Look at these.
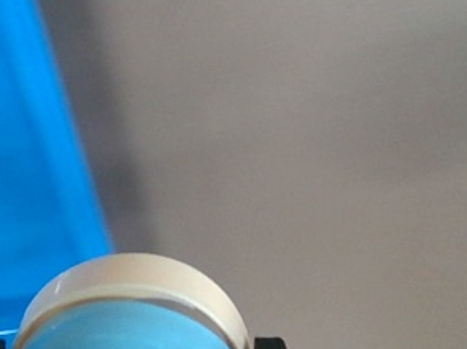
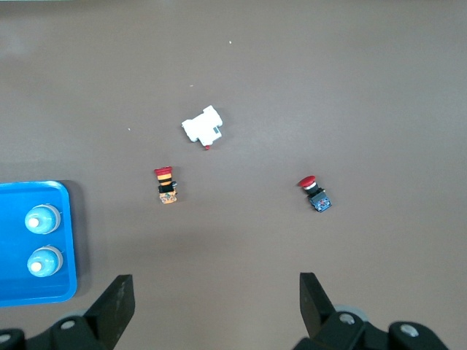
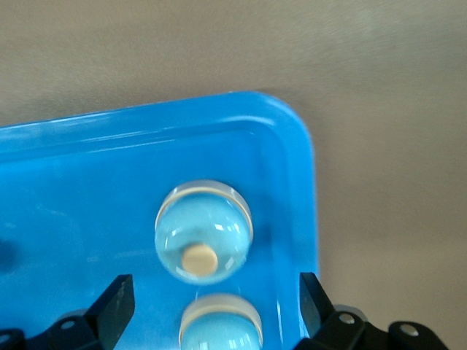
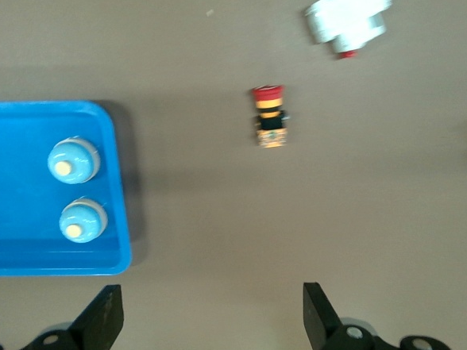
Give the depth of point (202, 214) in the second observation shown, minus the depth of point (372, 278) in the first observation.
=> 27.5cm.
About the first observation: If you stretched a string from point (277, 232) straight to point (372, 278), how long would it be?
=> 6.3cm.
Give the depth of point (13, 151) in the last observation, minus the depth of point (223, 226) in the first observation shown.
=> 9.9cm.
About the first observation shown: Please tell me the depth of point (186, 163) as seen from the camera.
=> 32.0cm.
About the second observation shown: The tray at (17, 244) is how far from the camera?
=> 62.1cm.
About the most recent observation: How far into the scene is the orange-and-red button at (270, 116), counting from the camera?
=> 39.7cm.
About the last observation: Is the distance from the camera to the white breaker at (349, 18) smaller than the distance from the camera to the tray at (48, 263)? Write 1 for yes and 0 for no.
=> 1
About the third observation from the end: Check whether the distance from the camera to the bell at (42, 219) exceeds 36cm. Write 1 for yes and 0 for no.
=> 1
